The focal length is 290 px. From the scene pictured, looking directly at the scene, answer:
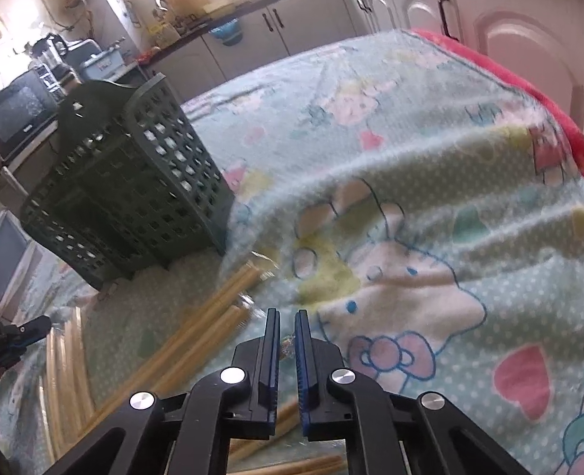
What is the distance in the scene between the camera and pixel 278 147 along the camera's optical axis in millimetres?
273

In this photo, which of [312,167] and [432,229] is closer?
[432,229]

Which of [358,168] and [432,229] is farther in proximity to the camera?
[358,168]

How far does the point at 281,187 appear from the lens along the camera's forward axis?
8.82 inches

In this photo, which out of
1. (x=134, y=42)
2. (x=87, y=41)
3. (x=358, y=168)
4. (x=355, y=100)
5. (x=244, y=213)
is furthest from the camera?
(x=134, y=42)

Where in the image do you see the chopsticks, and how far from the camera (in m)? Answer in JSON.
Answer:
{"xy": [204, 320], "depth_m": 0.170}

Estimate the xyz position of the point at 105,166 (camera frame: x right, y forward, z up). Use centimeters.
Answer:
(-11.6, 15.2, 4.6)

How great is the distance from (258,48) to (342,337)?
1713 millimetres

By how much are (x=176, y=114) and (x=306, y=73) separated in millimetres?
298

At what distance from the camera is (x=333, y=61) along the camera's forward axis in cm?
40.8

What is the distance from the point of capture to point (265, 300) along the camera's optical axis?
168mm

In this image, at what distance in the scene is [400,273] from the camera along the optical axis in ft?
0.471

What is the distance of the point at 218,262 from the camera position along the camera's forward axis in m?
0.202

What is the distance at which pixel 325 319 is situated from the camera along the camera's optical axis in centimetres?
14.4

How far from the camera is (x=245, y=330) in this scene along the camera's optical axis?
0.515ft

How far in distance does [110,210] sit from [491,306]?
0.785 feet

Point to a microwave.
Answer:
[17,118]

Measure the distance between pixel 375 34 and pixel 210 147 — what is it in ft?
1.365

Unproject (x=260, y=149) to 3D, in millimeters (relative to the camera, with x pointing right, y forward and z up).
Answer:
(-32, 286, 90)
